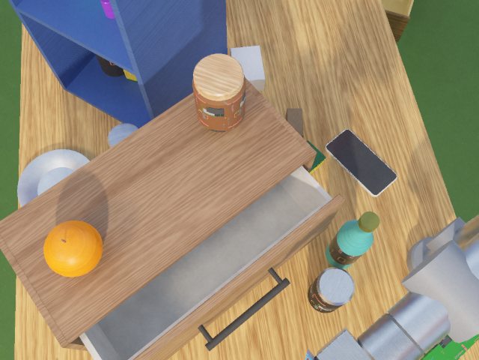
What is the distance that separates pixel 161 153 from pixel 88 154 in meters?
0.419

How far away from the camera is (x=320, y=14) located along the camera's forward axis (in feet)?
3.867

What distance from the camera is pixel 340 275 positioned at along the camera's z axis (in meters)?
0.810

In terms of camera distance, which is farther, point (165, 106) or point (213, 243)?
point (165, 106)

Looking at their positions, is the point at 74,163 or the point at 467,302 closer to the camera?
the point at 467,302

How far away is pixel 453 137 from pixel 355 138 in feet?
3.777

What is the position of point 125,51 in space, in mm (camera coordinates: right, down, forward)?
(-196, -220, 802)

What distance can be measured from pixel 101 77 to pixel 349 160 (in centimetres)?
59.9

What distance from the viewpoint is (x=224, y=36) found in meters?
1.023

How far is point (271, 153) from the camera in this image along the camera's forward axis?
0.675 meters

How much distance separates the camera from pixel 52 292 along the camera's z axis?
1.966 feet

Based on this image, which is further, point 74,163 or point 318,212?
point 74,163

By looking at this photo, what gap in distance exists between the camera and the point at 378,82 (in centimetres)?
110.3

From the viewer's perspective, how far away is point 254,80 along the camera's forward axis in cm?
105.1

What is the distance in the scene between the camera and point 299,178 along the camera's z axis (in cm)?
73.1

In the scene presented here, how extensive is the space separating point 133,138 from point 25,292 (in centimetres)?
45.3

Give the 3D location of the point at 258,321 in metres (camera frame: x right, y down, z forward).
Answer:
(0.037, 0.271, 0.898)
